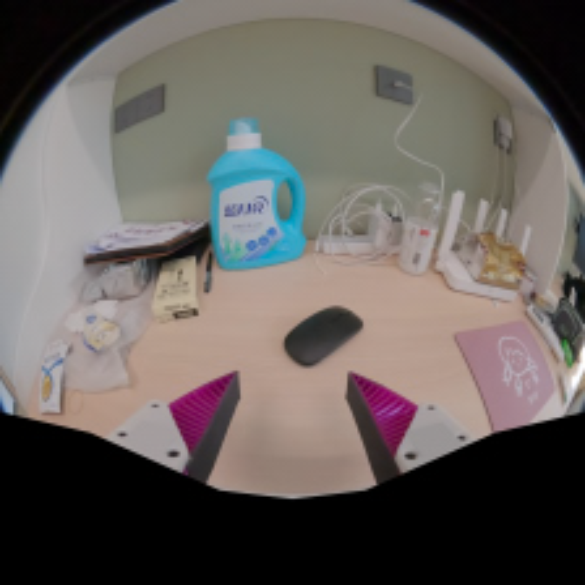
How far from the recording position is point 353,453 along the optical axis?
0.564 feet

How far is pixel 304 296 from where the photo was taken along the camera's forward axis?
36.6 cm

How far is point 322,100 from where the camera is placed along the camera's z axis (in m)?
0.33

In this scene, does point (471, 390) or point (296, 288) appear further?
point (296, 288)

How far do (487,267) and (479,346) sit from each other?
0.561ft

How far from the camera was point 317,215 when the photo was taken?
494 mm

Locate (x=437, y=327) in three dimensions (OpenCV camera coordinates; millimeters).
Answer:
(224, 56, 300)

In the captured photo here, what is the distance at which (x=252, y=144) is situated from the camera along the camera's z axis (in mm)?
311

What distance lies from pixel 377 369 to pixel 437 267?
29.5 centimetres

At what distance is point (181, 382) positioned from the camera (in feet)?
0.77

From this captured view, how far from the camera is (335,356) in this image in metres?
0.27

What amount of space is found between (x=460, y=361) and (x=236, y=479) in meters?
0.31

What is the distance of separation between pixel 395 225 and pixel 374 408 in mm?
420

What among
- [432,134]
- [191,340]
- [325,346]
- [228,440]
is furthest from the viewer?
[432,134]

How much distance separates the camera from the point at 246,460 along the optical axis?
167 mm

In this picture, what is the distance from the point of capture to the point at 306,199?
47.2 cm

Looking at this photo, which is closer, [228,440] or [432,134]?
[228,440]

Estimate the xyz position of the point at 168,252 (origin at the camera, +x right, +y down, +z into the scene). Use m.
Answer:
(-0.209, -0.067, 0.340)

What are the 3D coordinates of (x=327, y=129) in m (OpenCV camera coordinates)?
(0.071, -0.331, 0.375)

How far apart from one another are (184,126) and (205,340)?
1.506 feet

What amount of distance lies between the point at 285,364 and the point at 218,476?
0.15 m

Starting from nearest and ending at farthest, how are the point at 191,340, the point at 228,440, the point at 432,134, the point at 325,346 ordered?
the point at 228,440 < the point at 325,346 < the point at 191,340 < the point at 432,134

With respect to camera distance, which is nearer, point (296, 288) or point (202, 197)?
point (296, 288)
